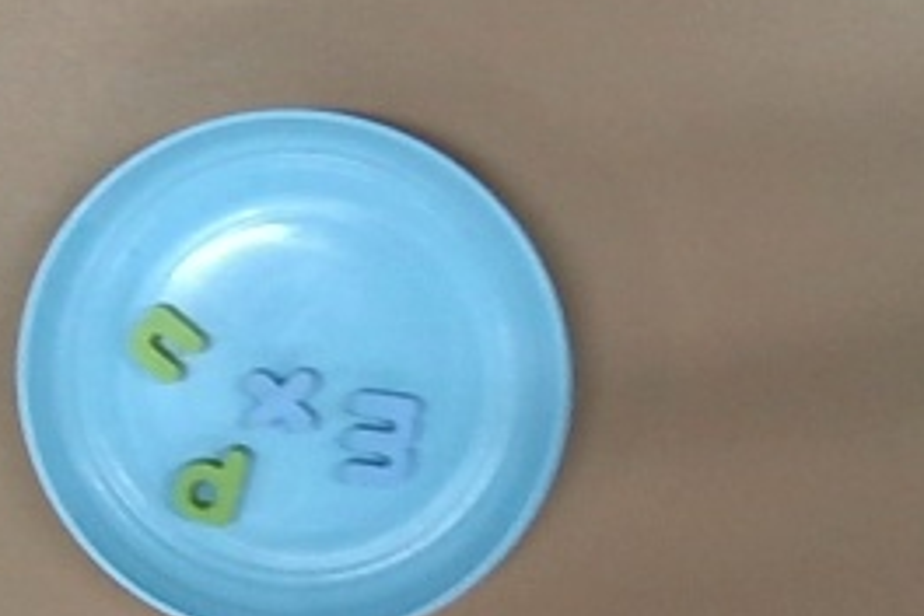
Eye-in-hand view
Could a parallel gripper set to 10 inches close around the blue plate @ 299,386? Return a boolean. True
